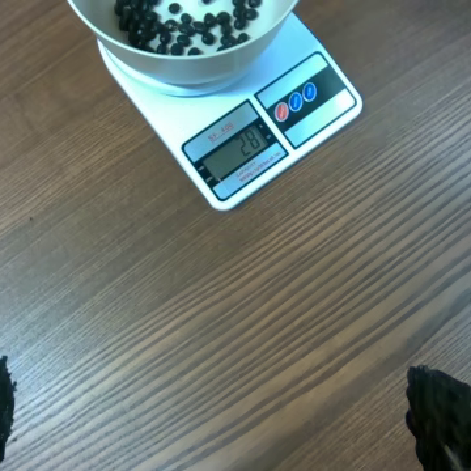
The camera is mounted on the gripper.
Query: Is the scale near 250,144 less than 0.1 m away from the gripper tips or not?
Result: No
